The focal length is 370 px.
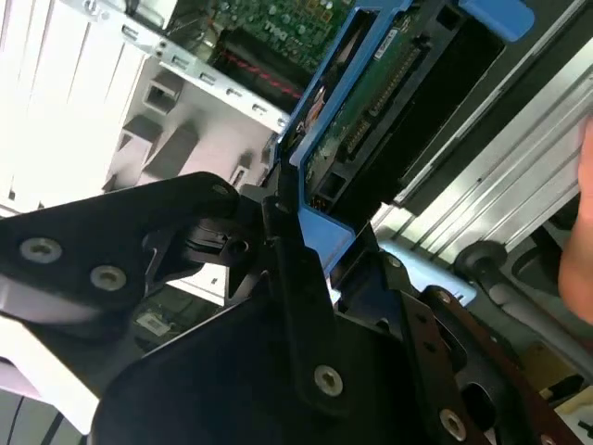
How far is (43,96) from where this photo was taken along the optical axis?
0.45m

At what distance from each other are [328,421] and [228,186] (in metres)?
0.07

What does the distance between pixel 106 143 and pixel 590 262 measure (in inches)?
28.67

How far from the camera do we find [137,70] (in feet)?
1.41

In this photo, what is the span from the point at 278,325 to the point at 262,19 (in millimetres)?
390

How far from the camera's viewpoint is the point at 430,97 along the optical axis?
0.11 meters

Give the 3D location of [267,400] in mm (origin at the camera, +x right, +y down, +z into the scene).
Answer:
(-5, 32, 64)

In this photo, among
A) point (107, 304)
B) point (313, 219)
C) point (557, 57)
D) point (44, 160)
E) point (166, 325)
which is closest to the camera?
point (107, 304)

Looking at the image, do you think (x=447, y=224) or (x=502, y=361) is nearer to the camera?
(x=502, y=361)

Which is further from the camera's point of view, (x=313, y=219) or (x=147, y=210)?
(x=313, y=219)

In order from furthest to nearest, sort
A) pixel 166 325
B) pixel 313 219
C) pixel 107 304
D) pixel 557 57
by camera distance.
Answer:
pixel 166 325, pixel 557 57, pixel 313 219, pixel 107 304

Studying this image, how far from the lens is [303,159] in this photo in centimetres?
15.7

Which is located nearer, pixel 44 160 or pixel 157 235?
pixel 157 235

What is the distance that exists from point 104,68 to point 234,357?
0.46 meters

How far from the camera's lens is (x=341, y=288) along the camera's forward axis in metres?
0.13

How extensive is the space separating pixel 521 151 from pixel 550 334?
0.781ft

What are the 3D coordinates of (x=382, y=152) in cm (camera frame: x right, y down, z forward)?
(2.9, -2.2, 12.2)

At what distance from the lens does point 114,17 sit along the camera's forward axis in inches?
9.82

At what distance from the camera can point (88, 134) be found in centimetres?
47.5

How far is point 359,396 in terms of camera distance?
0.238 feet

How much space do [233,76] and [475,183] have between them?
0.39m

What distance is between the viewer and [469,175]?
20.25 inches

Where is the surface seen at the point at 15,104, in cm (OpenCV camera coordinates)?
(-34.9, -14.4, 45.2)
